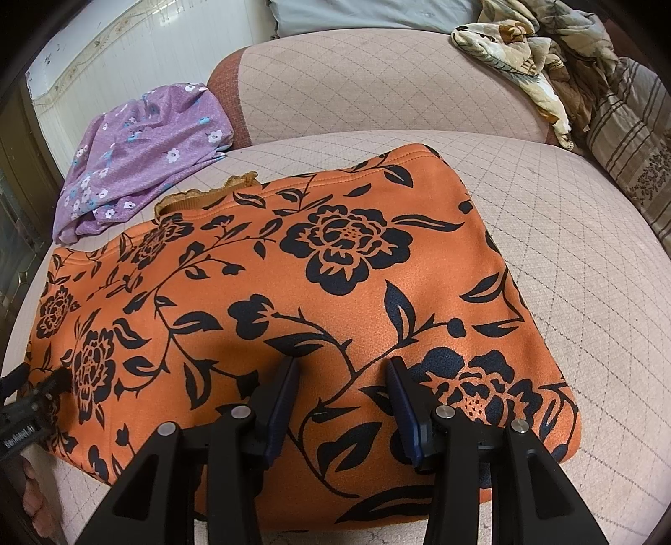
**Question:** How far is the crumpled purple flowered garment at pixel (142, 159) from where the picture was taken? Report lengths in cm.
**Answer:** Close to 28.1 cm.

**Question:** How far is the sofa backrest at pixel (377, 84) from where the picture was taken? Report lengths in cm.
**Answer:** Close to 32.9 cm.

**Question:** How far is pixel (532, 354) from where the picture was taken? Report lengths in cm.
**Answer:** Close to 10.1 cm.

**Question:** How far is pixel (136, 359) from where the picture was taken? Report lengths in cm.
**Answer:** Close to 11.5 cm.

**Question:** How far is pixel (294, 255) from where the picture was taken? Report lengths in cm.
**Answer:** Close to 15.2 cm.

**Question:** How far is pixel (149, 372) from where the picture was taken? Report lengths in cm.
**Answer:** Close to 11.0 cm.

